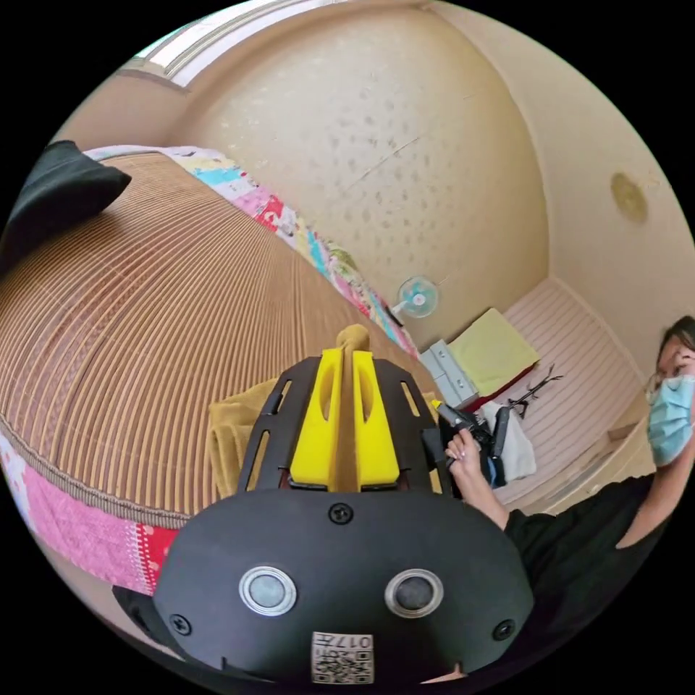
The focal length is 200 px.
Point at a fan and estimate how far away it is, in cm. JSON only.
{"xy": [418, 297], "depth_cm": 189.8}
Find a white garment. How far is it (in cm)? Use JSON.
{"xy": [517, 455], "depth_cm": 69.2}
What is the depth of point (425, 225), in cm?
168.9
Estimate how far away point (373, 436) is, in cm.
7.3
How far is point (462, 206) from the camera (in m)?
1.578
